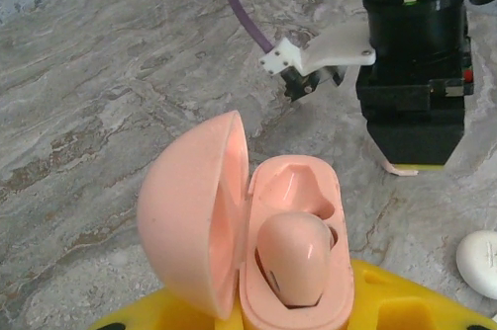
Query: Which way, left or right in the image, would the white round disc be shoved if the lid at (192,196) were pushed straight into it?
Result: right
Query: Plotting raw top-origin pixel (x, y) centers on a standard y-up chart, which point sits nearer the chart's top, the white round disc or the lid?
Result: the white round disc
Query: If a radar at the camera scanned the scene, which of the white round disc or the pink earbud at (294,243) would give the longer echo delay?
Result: the white round disc
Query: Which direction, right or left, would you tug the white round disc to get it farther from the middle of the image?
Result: right
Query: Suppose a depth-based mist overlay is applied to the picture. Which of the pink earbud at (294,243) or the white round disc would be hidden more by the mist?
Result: the white round disc
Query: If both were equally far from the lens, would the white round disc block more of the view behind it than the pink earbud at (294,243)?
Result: yes
